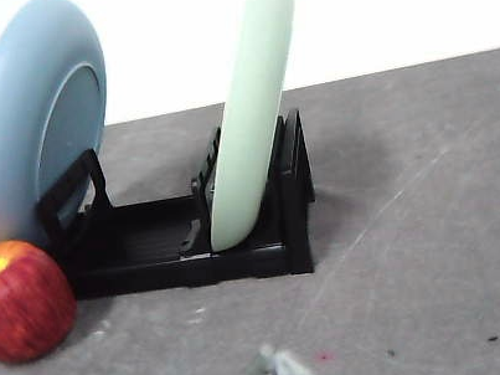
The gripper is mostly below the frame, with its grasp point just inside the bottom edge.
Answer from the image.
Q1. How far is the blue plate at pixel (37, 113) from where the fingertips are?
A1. roughly 0.276 metres

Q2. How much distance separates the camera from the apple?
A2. roughly 0.329 metres

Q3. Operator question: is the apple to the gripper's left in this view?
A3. yes

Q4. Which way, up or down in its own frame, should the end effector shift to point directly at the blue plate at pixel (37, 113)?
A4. up

